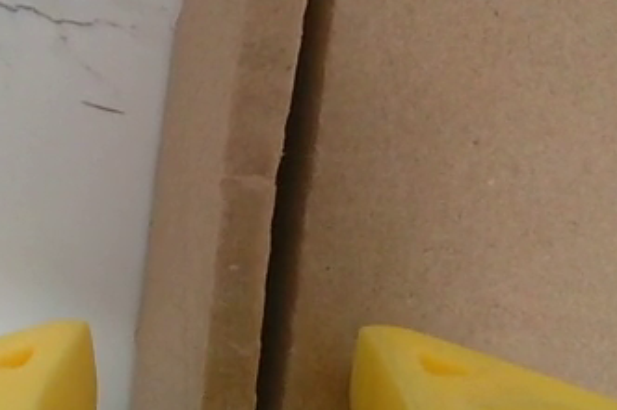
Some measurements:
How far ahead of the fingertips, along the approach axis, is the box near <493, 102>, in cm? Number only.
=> 2.4
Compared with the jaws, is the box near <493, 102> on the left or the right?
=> right
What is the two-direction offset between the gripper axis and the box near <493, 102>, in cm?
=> right 3.7; up 2.6
